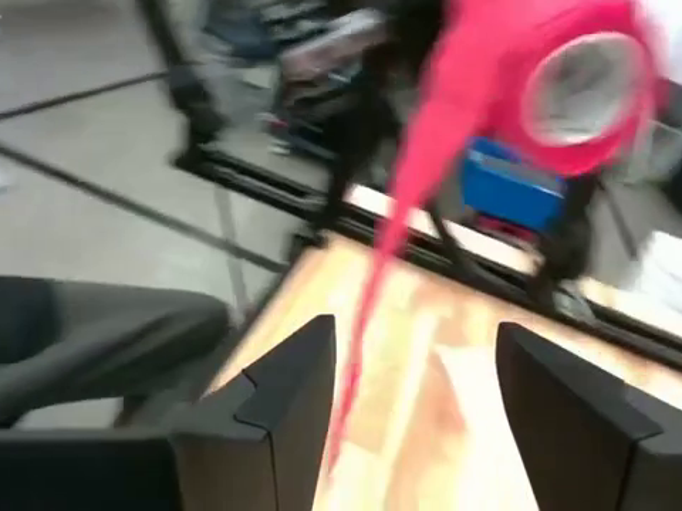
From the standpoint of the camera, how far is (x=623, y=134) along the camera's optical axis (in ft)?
0.40

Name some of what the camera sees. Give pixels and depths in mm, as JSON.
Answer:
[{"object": "roll", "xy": [580, 78], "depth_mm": 116}]

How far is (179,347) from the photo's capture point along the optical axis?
2.446 feet

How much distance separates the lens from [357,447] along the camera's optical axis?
0.46m

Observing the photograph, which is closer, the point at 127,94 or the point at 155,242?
the point at 155,242

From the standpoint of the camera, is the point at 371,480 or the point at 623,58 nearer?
the point at 623,58

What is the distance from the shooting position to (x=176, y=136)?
266.5cm

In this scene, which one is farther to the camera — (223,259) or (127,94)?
(127,94)

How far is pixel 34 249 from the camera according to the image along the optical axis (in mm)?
1752

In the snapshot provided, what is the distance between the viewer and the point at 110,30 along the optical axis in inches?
143.40

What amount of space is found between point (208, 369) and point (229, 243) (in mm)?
1608

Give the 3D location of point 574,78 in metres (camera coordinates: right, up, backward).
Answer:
(0.062, 0.047, -0.116)

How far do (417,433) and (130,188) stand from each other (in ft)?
6.73

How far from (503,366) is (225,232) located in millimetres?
2084

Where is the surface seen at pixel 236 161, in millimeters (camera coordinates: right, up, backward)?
(-179, 163, -809)

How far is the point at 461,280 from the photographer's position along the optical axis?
725mm

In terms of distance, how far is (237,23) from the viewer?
2.94 metres

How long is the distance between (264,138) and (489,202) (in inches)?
57.48
